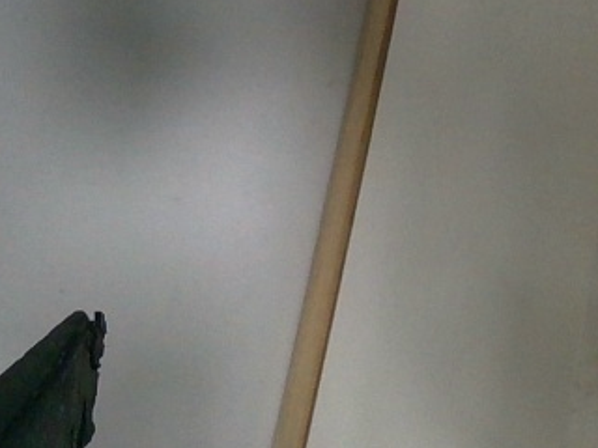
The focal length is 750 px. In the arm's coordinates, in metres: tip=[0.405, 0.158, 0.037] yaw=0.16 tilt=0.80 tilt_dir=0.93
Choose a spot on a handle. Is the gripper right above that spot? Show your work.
Handle: pixel (352, 142)
Going straight down, the gripper lands at: (54, 227)
Offset right in the picture: about 0.100 m
Offset up in the picture: about 0.025 m
Picture right, in the arm's axes = (cos(yaw), sin(yaw)) = (cos(0.16), sin(0.16)) = (0.987, 0.159)
Picture up, in the arm's axes = (-sin(yaw), cos(yaw)) = (-0.159, 0.987)
Move = offset right * picture right + offset up * picture up = 0.100 * (0.987, 0.159) + 0.025 * (-0.159, 0.987) = (0.095, 0.041) m
New position = tip + move = (0.405, 0.158) + (0.095, 0.041) = (0.500, 0.199) m
Length of the move = sqrt(0.095^2 + 0.041^2) = 0.103 m
Lined up (within 0.02 m)? 0.103 >= 0.02, so no
